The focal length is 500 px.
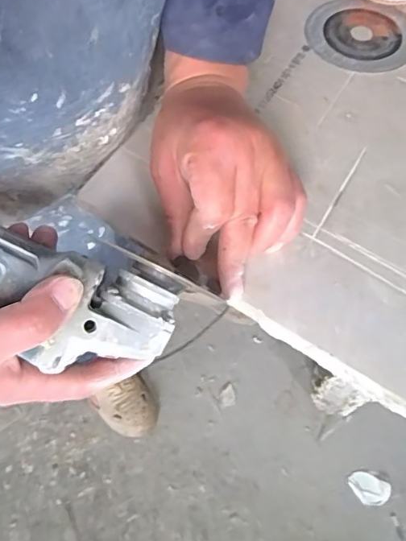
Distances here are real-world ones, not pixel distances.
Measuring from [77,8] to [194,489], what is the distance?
1.040 metres

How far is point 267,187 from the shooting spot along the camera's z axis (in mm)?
308

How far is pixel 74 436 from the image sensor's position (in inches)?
45.44

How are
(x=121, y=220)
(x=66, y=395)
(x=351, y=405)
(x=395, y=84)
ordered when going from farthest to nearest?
(x=351, y=405), (x=395, y=84), (x=121, y=220), (x=66, y=395)

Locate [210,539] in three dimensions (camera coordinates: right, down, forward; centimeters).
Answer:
(1.0, 51.5, 106.6)

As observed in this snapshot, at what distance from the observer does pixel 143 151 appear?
384 mm

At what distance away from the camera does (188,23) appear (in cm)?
31.5

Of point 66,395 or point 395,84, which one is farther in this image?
point 395,84

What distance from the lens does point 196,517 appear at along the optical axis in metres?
1.085

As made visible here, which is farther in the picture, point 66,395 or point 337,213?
point 337,213

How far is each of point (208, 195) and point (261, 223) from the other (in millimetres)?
40

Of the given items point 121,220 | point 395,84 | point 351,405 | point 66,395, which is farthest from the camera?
point 351,405

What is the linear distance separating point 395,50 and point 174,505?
0.963 m

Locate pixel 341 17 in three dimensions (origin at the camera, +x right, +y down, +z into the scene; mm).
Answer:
(127, -235, 442)

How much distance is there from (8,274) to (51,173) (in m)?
0.106

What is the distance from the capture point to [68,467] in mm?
1130

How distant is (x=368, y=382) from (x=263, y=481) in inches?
34.72

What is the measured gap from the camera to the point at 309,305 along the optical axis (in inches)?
13.08

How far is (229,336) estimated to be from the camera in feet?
4.108

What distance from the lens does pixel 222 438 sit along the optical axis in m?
1.147

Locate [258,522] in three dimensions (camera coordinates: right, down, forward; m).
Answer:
(0.105, 0.483, 1.071)

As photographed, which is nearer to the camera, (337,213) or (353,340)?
(353,340)

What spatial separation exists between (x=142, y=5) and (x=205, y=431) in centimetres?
101.0
